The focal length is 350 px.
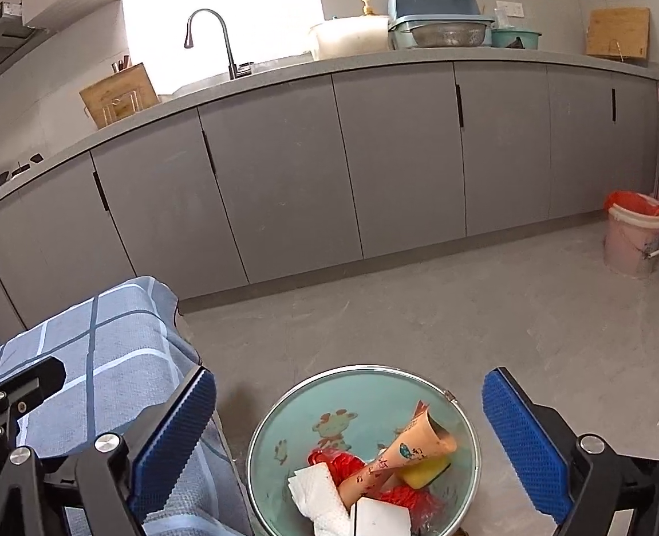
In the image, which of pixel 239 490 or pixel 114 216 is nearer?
pixel 239 490

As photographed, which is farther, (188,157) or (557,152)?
(557,152)

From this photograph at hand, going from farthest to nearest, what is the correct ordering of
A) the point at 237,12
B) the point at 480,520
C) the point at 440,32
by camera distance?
the point at 237,12, the point at 440,32, the point at 480,520

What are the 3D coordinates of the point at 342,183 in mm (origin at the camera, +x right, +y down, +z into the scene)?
(42, -278, 1138)

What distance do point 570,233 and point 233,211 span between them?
1.39 metres

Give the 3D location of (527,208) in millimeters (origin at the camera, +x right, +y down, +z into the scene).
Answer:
(789, -244, 1248)

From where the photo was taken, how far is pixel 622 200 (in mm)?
964

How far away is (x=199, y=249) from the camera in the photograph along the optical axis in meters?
1.19

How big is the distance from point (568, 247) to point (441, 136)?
704mm

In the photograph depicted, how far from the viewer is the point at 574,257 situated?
1141 millimetres

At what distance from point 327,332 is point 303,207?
0.41 m

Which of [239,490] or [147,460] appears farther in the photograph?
[239,490]

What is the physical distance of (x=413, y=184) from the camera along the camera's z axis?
116.5 cm

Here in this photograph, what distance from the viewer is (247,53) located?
4.492 feet

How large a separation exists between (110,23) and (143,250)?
3.983 feet

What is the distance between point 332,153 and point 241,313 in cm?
65.6

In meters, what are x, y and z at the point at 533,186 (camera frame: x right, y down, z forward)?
(0.800, -0.327, 1.204)

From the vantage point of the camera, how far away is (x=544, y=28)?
1.35 metres

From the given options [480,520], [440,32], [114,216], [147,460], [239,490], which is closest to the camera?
[147,460]

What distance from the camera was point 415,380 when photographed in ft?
1.12

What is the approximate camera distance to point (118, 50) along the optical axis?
4.106 ft

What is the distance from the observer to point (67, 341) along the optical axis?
37.9 cm

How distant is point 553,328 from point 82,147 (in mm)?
1629
